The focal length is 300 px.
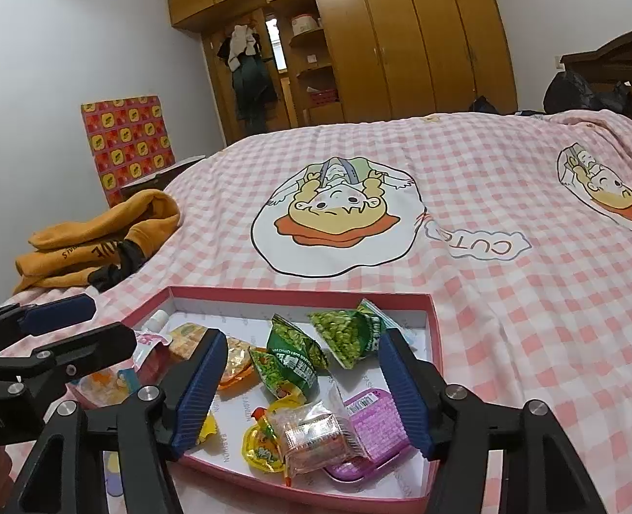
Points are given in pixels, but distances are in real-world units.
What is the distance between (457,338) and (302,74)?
311.2 cm

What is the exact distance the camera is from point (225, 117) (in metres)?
3.15

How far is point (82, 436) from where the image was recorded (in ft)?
0.16

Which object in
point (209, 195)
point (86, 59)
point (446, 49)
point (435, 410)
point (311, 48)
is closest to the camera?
point (435, 410)

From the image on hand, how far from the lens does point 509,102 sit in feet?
6.66

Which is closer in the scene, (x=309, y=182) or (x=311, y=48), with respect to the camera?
(x=309, y=182)

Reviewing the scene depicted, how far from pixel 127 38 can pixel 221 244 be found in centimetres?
261.5

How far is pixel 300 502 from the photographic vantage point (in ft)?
0.37

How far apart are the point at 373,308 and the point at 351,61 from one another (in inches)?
102.10

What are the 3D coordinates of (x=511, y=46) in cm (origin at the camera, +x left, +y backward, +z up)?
(-174.9, -170.5, 183.6)

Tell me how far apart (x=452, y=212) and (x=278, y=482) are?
0.41 meters

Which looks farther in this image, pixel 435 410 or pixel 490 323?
pixel 490 323

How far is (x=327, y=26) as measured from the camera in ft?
6.64

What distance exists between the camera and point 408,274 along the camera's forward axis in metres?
0.32

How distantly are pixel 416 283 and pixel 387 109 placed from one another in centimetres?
245.9

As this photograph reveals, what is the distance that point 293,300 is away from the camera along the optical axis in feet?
0.90

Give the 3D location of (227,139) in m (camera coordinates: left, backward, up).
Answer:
(1.050, -3.283, 1.405)

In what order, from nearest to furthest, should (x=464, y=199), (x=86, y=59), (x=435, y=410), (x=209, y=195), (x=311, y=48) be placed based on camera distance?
(x=435, y=410), (x=464, y=199), (x=209, y=195), (x=86, y=59), (x=311, y=48)

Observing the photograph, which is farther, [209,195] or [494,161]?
[209,195]

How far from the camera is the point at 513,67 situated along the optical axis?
1844 millimetres

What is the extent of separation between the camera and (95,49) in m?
1.35

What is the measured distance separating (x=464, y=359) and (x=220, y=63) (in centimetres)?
368.6

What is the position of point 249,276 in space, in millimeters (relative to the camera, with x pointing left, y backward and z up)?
(79, -352, -24)
